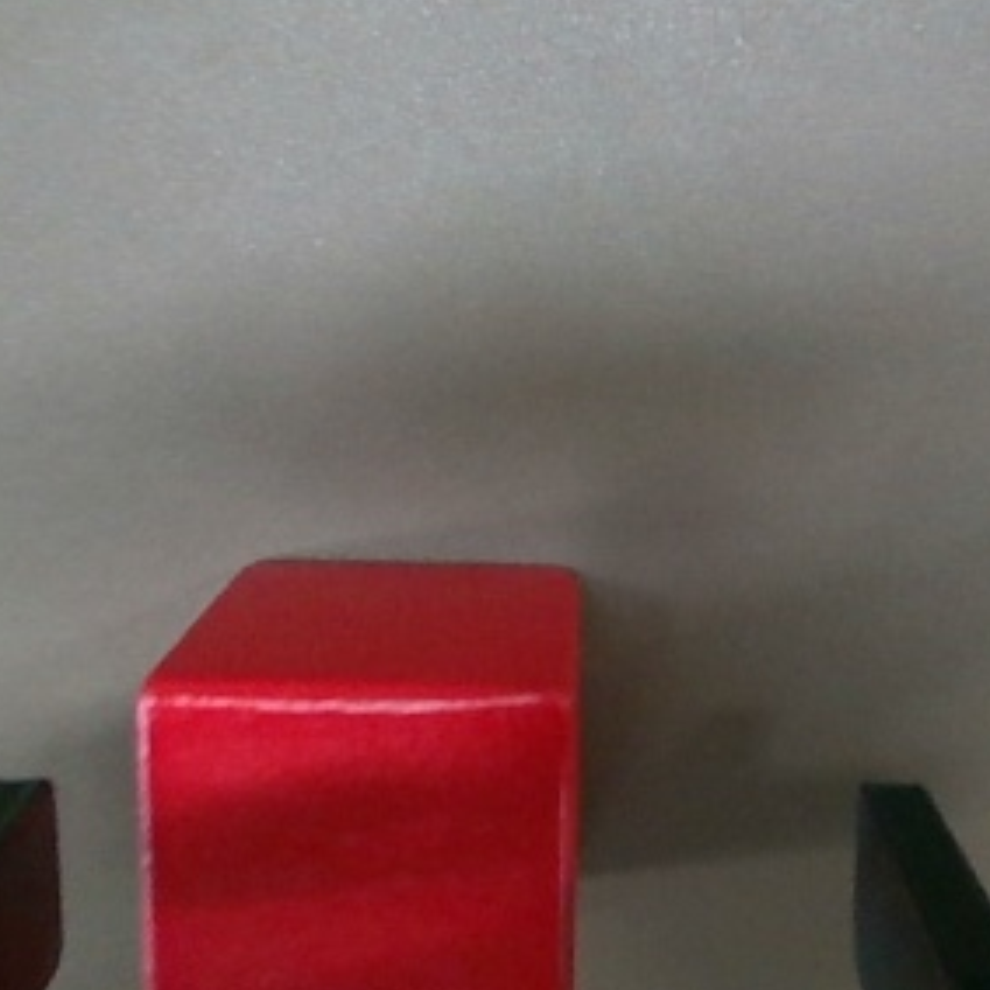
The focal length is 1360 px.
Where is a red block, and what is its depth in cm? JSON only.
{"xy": [362, 732], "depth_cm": 14.7}
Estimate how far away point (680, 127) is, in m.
0.19
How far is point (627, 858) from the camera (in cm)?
19.6
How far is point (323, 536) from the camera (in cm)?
19.2
